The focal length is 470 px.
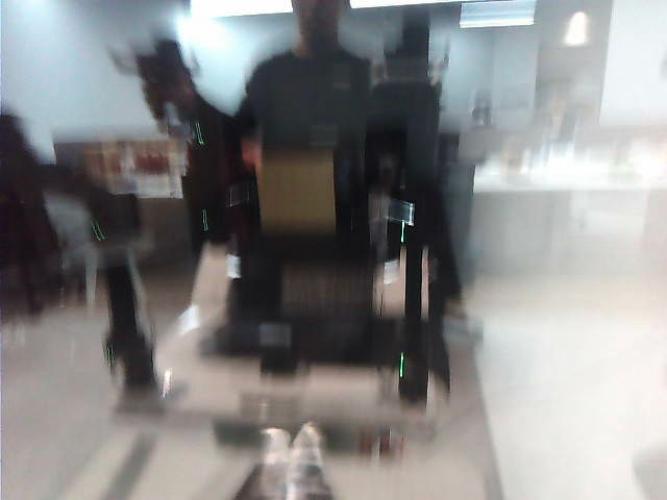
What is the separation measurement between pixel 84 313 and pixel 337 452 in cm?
284.1

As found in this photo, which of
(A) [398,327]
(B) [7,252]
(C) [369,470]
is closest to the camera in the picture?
(C) [369,470]

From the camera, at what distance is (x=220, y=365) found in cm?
114.6

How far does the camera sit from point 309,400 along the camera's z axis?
1010mm

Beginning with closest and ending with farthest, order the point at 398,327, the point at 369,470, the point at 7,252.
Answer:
the point at 369,470 < the point at 398,327 < the point at 7,252

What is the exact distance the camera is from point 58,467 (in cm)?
185.6

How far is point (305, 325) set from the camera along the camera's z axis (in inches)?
47.47

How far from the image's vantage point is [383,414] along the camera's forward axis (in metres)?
0.962

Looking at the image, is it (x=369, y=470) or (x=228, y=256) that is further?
(x=228, y=256)

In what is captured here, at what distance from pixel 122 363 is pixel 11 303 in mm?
2970

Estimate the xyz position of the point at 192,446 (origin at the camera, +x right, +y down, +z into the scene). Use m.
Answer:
(-0.290, 0.390, 0.937)

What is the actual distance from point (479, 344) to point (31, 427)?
7.144ft

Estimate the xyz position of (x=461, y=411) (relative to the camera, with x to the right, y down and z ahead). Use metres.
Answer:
(0.519, 0.698, 2.028)

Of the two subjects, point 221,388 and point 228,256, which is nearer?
point 221,388

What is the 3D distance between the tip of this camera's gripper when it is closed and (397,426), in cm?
90.6

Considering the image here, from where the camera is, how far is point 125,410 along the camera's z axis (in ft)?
3.354

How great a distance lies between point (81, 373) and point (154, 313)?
0.744 m

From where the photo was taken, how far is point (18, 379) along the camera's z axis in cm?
245.6

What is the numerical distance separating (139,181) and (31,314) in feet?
3.982

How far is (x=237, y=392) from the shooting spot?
104.7cm

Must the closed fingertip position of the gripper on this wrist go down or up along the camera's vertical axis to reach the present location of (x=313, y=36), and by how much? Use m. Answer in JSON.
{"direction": "up", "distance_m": 0.685}

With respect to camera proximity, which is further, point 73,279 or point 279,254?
point 73,279

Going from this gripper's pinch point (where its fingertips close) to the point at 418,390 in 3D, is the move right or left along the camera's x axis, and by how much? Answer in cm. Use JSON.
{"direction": "right", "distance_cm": 17.2}

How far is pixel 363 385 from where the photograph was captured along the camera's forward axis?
105.0 cm

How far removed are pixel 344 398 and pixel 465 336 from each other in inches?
69.57

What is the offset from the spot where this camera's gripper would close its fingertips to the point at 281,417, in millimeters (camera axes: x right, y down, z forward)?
(-108, 306, 869)

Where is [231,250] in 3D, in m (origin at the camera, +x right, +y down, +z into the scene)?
(-0.349, 0.007, 1.537)
